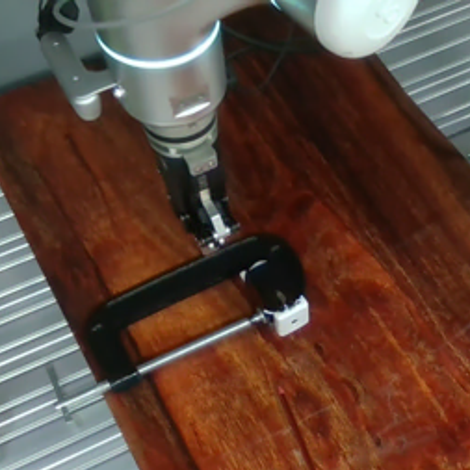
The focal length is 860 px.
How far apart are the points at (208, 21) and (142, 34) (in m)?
0.06
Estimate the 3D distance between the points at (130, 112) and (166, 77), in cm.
6.5
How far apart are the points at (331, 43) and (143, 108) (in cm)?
18.4
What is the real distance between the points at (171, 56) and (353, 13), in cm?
15.5
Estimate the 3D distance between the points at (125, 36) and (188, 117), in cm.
9.9
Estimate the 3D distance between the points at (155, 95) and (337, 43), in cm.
16.8
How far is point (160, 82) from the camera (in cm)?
69.6
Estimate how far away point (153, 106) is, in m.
0.72
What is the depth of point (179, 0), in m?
0.64
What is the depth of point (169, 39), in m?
0.66
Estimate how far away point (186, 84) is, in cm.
70.6
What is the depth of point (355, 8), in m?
0.61
